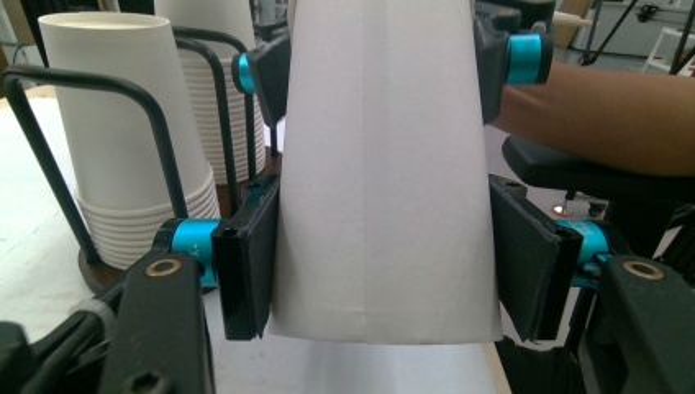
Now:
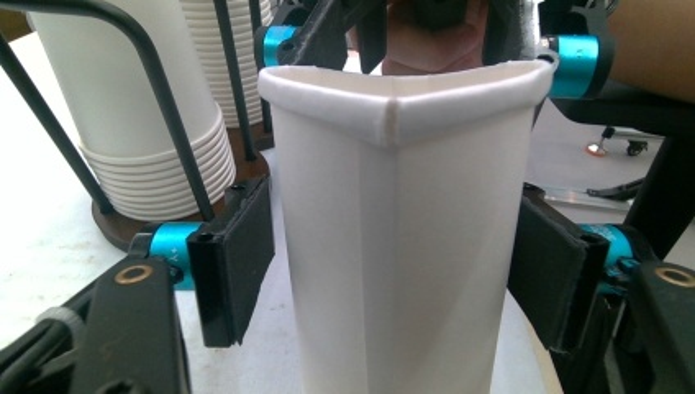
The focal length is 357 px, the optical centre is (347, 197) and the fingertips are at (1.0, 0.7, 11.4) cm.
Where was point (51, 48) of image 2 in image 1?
[68, 114]
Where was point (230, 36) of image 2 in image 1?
[225, 105]
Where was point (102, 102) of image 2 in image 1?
[106, 160]
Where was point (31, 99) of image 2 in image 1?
[40, 152]
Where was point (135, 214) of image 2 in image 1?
[121, 264]
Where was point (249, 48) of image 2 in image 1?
[241, 115]
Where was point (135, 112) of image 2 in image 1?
[135, 169]
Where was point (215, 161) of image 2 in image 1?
[205, 214]
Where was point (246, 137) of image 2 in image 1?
[233, 193]
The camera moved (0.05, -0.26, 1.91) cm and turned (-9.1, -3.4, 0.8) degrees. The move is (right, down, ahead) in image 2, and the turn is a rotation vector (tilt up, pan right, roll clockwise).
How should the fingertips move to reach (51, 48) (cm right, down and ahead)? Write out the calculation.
Same point in image 1: (68, 114)
Lens distortion: small
Without the rotation = (68, 114) rotated by (9.1, 3.4, -0.8) degrees = (87, 61)
Parallax in x = 87 - 51 = 36 px
Pixels from centre = 87 - 347 = -260 px
Depth = (focal length * move right - pixels from centre * move ahead) / parallax = (357 * 0.05 - (-260) * 1.91) / 36 = (17.85 - (-496.6)) / 36 = 514.45 / 36 = 14.3 cm
Right of the camera = (x - centre x) * depth / focal length = (51 - 347) * 14.3 / 357 = -11.9 cm
Down from the camera = (y - centre y) * depth / focal length = (48 - 197) * 14.3 / 357 = -6.0 cm
From the fingertips = (right, down, depth) - fingertips = (-11.9, -6.0, 14.3) - (1.0, 0.7, 11.4) = (-12.9, -6.7, 2.9) cm
Between the fingers? no
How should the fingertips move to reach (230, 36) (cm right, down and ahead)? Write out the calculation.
Same point in image 1: (225, 105)
Lens distortion: small
Without the rotation = (225, 105) rotated by (9.1, 3.4, -0.8) degrees = (241, 46)
Parallax in x = 241 - 230 = 11 px
Pixels from centre = 241 - 347 = -106 px
Depth = (focal length * move right - pixels from centre * move ahead) / parallax = (357 * 0.05 - (-106) * 1.91) / 11 = (17.85 - (-202.46)) / 11 = 220.31 / 11 = 20.0 cm
Right of the camera = (x - centre x) * depth / focal length = (230 - 347) * 20.0 / 357 = -6.6 cm
Down from the camera = (y - centre y) * depth / focal length = (36 - 197) * 20.0 / 357 = -9.0 cm
From the fingertips = (right, down, depth) - fingertips = (-6.6, -9.0, 20.0) - (1.0, 0.7, 11.4) = (-7.6, -9.7, 8.6) cm
Between the fingers? no
